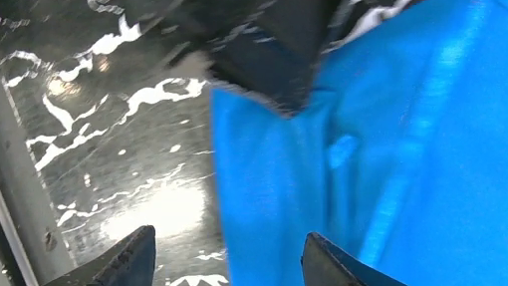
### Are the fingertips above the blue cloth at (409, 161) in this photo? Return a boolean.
False

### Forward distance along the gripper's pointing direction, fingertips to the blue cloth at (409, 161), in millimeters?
49 mm

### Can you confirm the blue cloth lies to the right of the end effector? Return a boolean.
True

